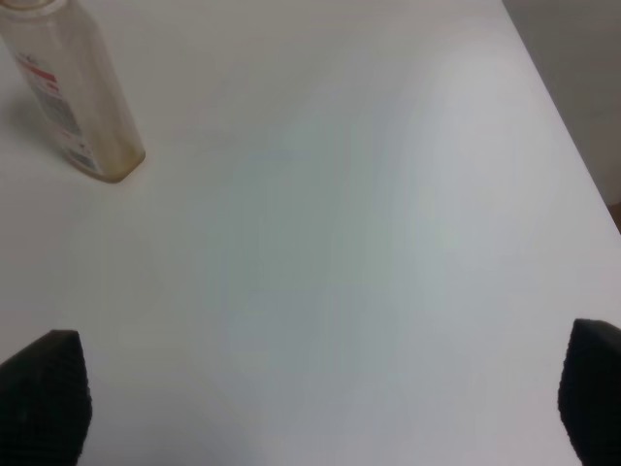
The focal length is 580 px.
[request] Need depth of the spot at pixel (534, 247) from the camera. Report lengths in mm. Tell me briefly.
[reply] Its depth is about 387 mm.
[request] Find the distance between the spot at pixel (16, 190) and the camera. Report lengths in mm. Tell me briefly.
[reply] Depth: 422 mm.
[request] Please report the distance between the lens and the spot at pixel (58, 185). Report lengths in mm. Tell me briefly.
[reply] The depth is 424 mm.
